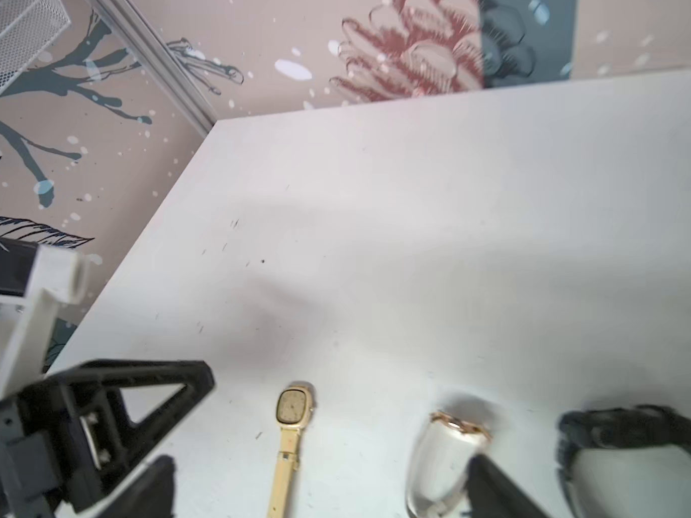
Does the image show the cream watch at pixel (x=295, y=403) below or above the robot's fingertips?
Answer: Above
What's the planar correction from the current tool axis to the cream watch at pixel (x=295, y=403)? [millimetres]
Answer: Left 25 mm, then down 142 mm
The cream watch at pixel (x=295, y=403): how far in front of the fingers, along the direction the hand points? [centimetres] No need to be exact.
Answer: Approx. 16 cm
